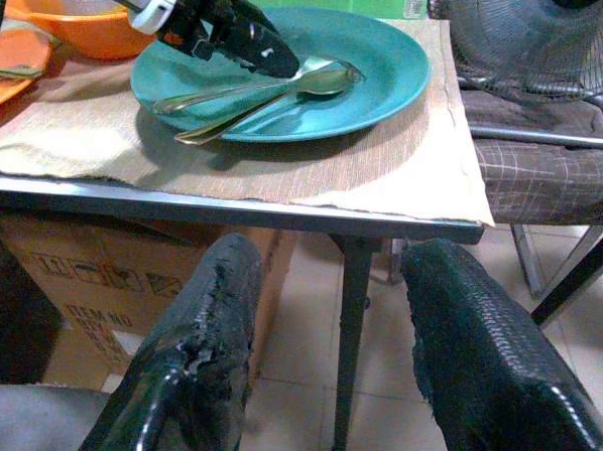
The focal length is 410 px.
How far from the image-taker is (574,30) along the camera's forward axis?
65.6 cm

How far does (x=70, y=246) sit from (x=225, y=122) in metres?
0.42

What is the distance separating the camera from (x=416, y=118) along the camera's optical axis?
327mm

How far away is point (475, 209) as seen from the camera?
0.851 ft

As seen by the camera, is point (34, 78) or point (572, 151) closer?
point (34, 78)

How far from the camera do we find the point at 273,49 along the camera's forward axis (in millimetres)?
292

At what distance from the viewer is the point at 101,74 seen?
0.39 metres

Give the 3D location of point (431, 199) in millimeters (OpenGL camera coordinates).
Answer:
(83, 16, -263)

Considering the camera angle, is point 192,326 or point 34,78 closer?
point 192,326

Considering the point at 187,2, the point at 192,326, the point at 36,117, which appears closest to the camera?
the point at 192,326

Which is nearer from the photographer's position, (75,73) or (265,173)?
(265,173)

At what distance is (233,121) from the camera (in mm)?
264

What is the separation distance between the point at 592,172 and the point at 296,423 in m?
0.72

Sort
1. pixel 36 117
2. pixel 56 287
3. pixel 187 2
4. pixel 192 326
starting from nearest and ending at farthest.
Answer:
pixel 192 326 < pixel 187 2 < pixel 36 117 < pixel 56 287

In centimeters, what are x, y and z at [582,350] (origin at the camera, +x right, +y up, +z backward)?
(59.4, -26.6, -85.7)

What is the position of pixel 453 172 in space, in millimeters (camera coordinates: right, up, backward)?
(105, 37, -282)

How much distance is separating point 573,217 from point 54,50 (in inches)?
33.96

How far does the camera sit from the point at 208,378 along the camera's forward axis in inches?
2.45

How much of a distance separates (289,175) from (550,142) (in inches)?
26.38

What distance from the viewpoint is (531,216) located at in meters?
0.78

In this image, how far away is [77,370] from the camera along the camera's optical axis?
0.86 metres

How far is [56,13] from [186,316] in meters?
0.48

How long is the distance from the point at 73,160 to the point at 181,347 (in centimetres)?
28.8
